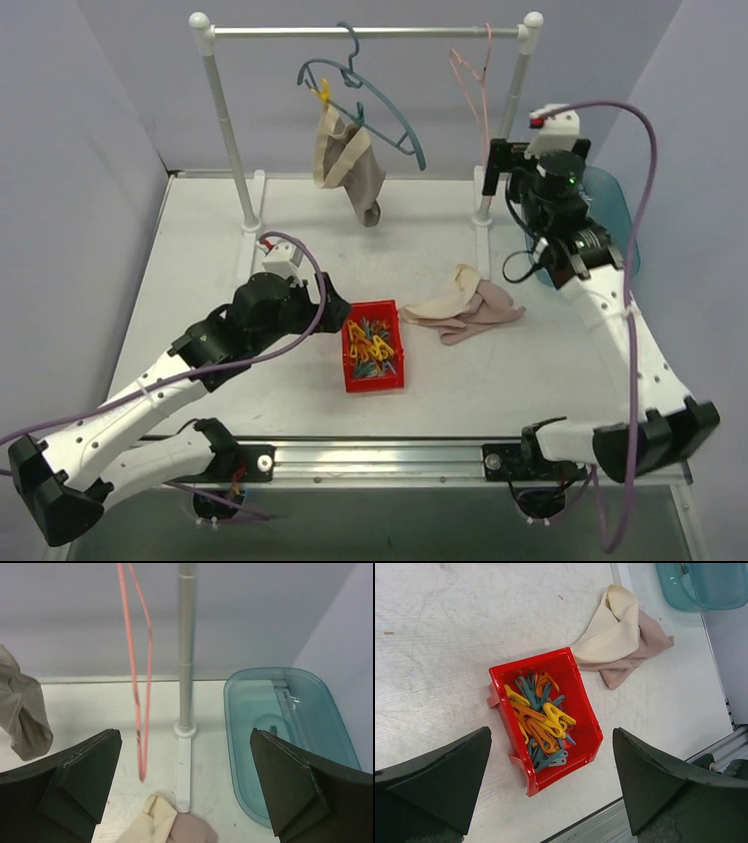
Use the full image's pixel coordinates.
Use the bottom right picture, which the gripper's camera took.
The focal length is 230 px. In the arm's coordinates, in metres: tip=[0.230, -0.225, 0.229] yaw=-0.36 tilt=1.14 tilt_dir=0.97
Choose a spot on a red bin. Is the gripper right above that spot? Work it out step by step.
Red bin: pixel (546, 717)
Going straight down, the gripper lands at: (491, 741)
Error right in the image ≈ 0.069 m
Error up in the image ≈ 0.035 m
Image right, in the arm's axes = (cos(yaw), sin(yaw)) = (cos(-0.36), sin(-0.36)) = (0.936, -0.352)
Image up, in the arm's axes = (-sin(yaw), cos(yaw)) = (0.352, 0.936)
Move = error right · image right + error up · image up = 0.069 · (0.936, -0.352) + 0.035 · (0.352, 0.936) = (0.077, 0.008) m
Target = tip + move = (0.230, -0.225) + (0.077, 0.008) = (0.307, -0.217) m
Length of the move = √(0.077² + 0.008²) = 0.077 m
Lined up (within 0.02 m)? 0.077 ≥ 0.02, so no
